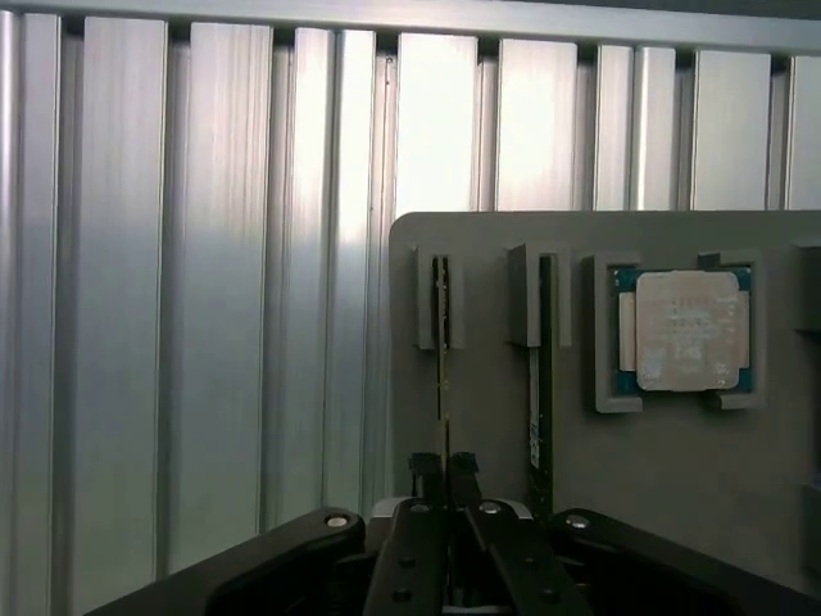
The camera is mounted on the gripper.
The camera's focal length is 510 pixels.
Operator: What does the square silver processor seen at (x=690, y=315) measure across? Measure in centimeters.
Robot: ~4.2 cm
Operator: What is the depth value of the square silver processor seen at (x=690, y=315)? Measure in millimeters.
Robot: ~179 mm
